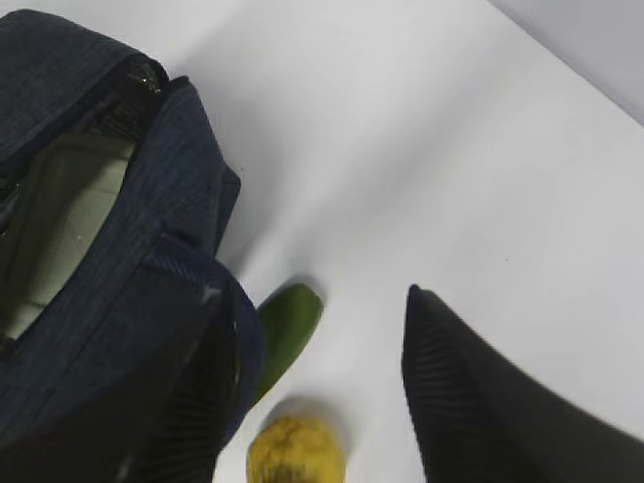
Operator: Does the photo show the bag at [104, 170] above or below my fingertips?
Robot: Above.
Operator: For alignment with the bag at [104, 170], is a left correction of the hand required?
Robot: Yep.
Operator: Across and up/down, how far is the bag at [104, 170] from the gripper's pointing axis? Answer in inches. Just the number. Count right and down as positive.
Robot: -5.3, 1.1
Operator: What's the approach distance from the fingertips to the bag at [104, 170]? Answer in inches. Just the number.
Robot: 8.1
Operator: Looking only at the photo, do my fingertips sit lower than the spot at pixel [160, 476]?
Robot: Nope.
